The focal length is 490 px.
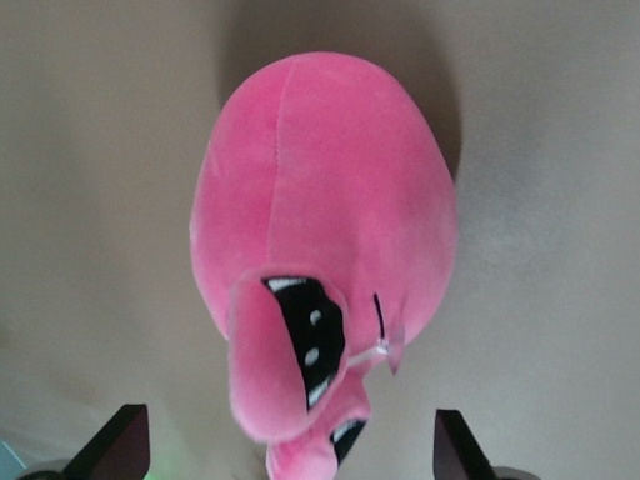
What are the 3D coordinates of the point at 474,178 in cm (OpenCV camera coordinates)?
(9.2, -3.7, 28.8)

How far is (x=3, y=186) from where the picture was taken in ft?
1.458

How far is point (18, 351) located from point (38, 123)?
1.370 ft

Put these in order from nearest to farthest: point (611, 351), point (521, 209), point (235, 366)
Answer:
point (235, 366)
point (521, 209)
point (611, 351)

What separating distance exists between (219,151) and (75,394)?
60.4cm

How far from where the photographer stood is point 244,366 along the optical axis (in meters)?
0.162

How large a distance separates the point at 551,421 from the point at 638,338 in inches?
4.54

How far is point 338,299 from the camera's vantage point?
0.624 feet

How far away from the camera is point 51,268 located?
19.67 inches

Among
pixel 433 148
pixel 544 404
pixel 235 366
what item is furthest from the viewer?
pixel 544 404

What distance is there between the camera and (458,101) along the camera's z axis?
26.5 cm

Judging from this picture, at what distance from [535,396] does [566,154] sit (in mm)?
213

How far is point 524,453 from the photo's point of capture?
429mm

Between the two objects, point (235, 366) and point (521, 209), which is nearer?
point (235, 366)

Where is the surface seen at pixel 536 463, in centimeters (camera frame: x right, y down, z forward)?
(19.8, 20.3, 43.1)

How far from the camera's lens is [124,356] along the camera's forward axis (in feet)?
1.851

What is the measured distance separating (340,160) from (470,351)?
235 millimetres

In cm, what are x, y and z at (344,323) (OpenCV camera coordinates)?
(1.0, 3.3, 19.2)

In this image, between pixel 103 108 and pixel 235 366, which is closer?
pixel 235 366

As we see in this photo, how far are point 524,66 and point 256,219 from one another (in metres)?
0.156

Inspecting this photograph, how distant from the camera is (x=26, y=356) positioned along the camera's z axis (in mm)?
657

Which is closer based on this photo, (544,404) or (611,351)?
(611,351)

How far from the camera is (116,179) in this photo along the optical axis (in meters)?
0.390
